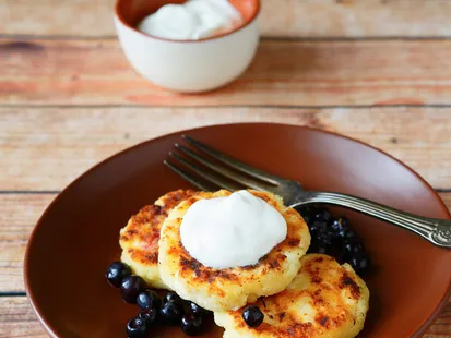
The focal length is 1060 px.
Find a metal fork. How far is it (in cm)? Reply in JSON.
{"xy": [292, 191], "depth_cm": 56.4}
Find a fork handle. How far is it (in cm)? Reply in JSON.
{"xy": [450, 234], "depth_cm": 52.0}
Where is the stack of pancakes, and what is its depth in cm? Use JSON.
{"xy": [269, 284], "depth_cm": 48.5}
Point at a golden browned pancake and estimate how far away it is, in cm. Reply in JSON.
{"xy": [304, 315], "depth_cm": 48.4}
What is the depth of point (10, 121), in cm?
66.9
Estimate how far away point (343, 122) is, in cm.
67.9
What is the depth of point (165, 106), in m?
0.69
